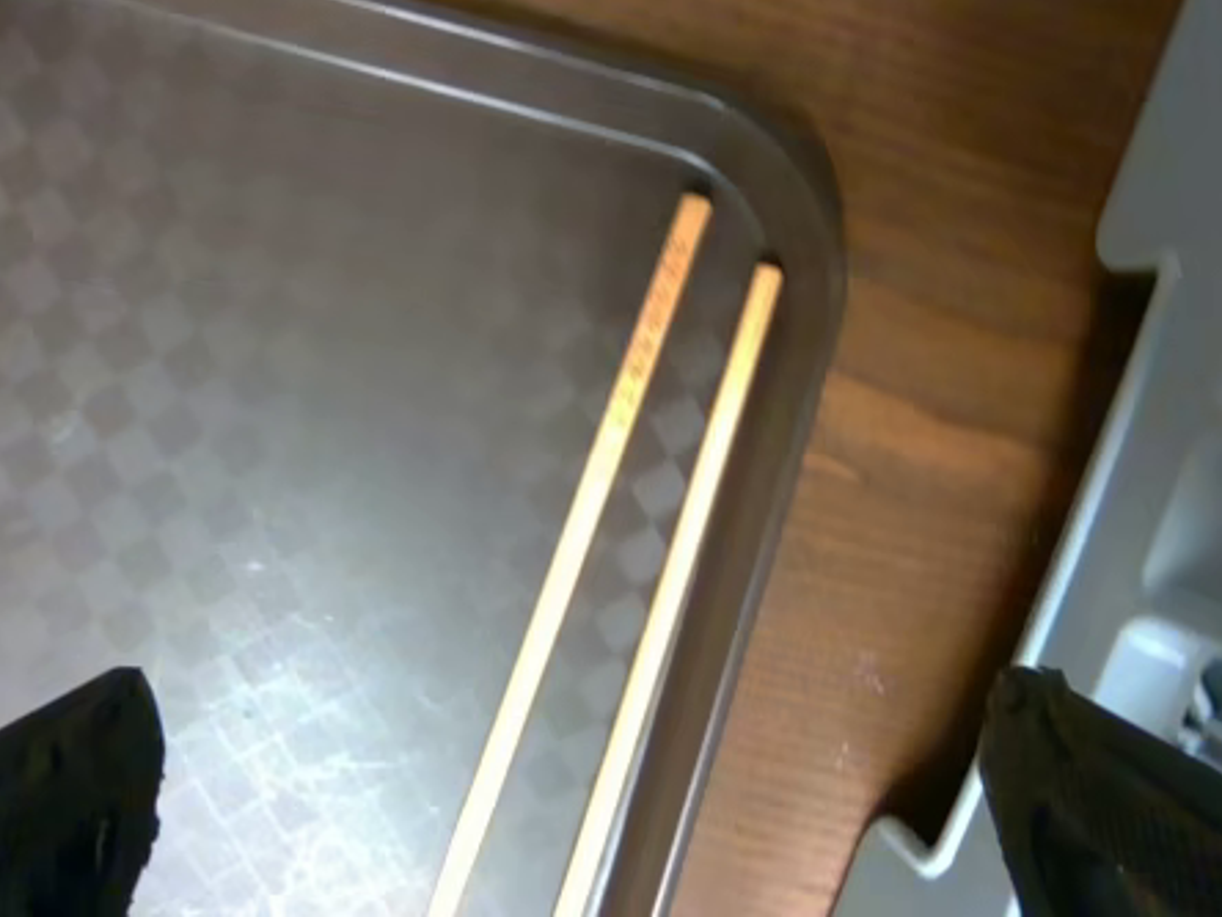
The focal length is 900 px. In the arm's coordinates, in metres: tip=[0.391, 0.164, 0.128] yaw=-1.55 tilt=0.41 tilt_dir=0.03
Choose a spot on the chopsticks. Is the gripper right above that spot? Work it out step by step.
Chopsticks: at (593, 497)
Where the gripper would land: (556, 542)
Offset right in the image: about 0.009 m
Offset up in the image: about 0.012 m
Image right, in the arm's axes = (cos(yaw), sin(yaw)) = (cos(-1.55), sin(-1.55)) = (0.021, -1.000)
Image up, in the arm's axes = (-sin(yaw), cos(yaw)) = (1.000, 0.021)
Move = offset right * image right + offset up * image up = 0.009 * (0.021, -1.000) + 0.012 * (1.000, 0.021) = (0.012, -0.009) m
Target = tip + move = (0.391, 0.164) + (0.012, -0.009) = (0.403, 0.155) m
Length of the move = sqrt(0.012^2 + (-0.009)^2) = 0.015 m
Lined up (within 0.02 m)? 0.015 < 0.02, so yes
